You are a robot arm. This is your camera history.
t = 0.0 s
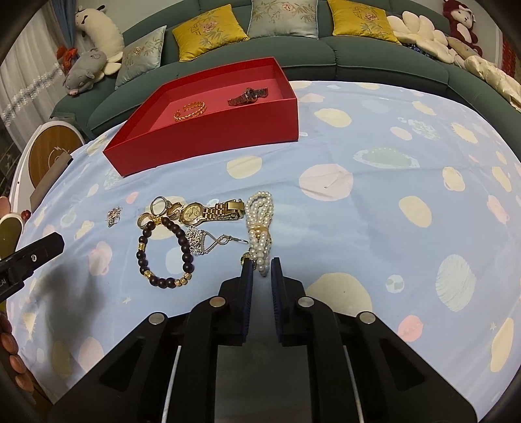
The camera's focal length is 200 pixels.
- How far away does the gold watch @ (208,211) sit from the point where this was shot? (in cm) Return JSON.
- {"estimate_cm": 16.1}
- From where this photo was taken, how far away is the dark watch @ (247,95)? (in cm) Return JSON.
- {"estimate_cm": 26.4}
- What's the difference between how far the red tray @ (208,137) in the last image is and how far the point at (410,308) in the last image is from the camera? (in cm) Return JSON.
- {"estimate_cm": 10.1}
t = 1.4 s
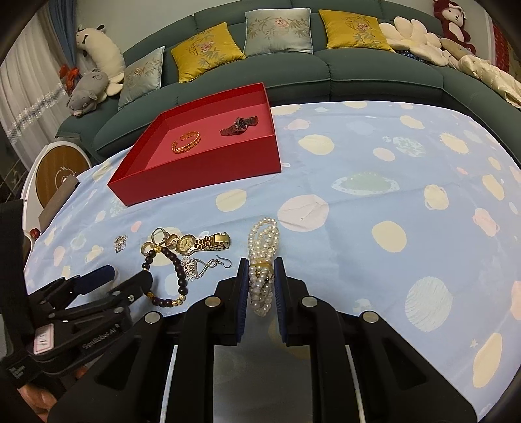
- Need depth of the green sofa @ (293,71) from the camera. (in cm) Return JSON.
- {"estimate_cm": 68.2}
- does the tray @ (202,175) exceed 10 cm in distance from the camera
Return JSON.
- {"estimate": true}
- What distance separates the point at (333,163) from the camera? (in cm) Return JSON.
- {"estimate_cm": 21.6}
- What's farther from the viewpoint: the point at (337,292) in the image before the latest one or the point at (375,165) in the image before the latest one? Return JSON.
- {"estimate": "point at (375,165) in the image before the latest one"}
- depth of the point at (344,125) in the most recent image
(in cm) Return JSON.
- {"estimate_cm": 26.2}
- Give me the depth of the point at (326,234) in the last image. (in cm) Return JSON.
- {"estimate_cm": 16.2}
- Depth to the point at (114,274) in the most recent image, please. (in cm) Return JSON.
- {"estimate_cm": 17.2}
